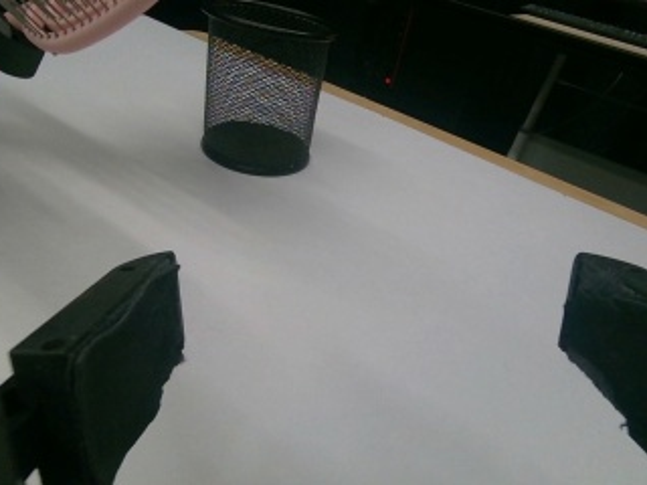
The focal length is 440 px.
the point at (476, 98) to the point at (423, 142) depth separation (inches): 48.3
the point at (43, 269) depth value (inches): 7.9
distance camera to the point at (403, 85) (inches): 79.6
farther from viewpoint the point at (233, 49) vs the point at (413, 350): point at (233, 49)
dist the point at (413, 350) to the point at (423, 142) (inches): 11.3
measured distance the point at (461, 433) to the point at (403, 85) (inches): 80.2
